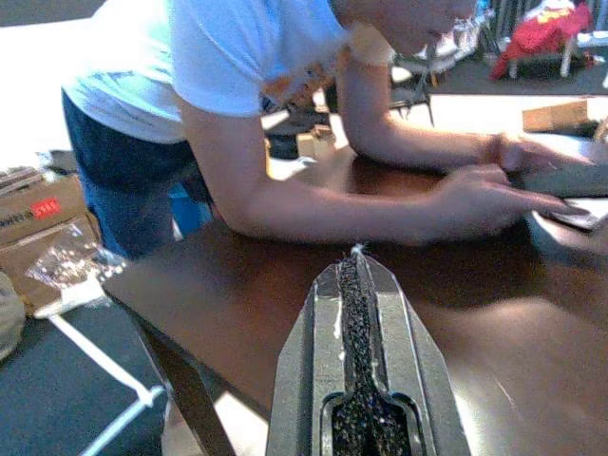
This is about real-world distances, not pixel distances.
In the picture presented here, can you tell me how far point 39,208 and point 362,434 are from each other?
1.554 meters

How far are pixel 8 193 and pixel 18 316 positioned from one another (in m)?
0.400

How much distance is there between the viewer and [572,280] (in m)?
0.361

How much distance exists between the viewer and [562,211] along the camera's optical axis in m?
0.392

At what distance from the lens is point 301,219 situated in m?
0.428

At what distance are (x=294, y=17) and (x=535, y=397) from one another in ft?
1.341

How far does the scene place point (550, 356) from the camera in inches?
11.60

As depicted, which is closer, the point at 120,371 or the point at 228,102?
the point at 228,102

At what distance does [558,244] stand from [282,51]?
371 mm

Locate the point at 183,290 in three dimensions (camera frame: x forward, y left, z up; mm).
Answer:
(423, 135, -71)

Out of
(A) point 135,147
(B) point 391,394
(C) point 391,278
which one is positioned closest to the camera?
(B) point 391,394

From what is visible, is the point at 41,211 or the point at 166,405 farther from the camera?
the point at 41,211

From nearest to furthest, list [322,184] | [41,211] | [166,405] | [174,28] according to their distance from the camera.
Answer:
[174,28] < [322,184] < [166,405] < [41,211]

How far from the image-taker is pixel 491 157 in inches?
20.56

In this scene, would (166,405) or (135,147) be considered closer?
(135,147)

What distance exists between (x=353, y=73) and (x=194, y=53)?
283mm

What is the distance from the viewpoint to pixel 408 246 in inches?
17.46

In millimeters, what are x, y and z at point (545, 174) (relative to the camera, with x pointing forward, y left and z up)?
(430, -268, 57)

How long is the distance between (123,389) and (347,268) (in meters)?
1.179

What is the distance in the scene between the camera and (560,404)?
10.32 inches

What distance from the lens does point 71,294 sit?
1.382m

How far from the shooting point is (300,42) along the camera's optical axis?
43.6cm

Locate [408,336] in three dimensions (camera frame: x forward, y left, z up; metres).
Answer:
(0.073, -0.019, -0.021)
